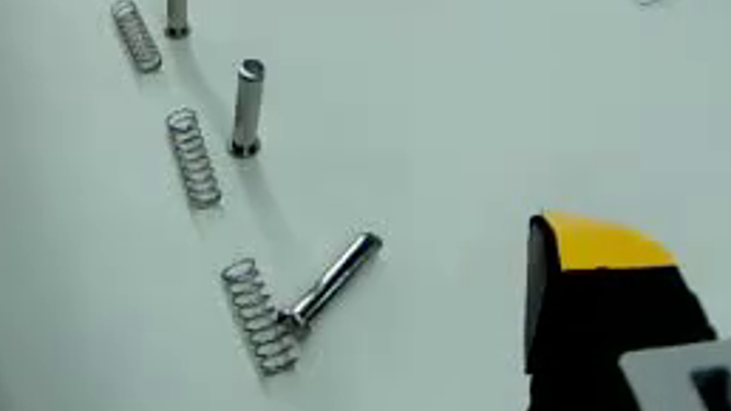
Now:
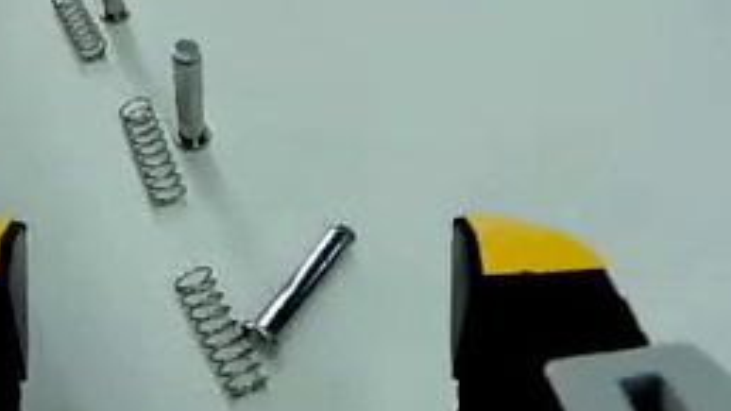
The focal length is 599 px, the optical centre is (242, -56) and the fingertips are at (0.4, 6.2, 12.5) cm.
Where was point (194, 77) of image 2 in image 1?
[254, 92]
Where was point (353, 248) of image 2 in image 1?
[379, 253]
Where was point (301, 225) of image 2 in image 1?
[333, 230]
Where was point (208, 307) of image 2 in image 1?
[250, 295]
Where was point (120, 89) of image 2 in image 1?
[171, 99]
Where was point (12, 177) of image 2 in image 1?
[61, 175]
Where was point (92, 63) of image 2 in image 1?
[148, 74]
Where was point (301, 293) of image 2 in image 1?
[331, 289]
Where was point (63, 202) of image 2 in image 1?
[110, 200]
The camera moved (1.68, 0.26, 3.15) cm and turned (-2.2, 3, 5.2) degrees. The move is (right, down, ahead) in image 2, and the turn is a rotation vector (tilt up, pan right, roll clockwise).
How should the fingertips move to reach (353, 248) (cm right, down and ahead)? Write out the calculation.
Match in image 1: (379, 253)
Lens distortion: too large to triangulate
Depth ≈ 21.4 cm
Right of the camera ≈ 4.4 cm
Down from the camera ≈ 12.1 cm
Offset = (right, down, depth) - fingertips = (4.4, 12.1, 21.4) - (0.4, 6.2, 12.5) = (4.0, 5.9, 8.9) cm
Would closing now pinch that exact spot? no
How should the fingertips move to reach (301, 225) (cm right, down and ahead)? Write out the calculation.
Match in image 1: (333, 230)
Lens distortion: too large to triangulate
Depth ≈ 22.3 cm
Right of the camera ≈ 2.4 cm
Down from the camera ≈ 11.4 cm
Offset = (right, down, depth) - fingertips = (2.4, 11.4, 22.3) - (0.4, 6.2, 12.5) = (2.0, 5.2, 9.8) cm
Would closing now pinch that exact spot? no
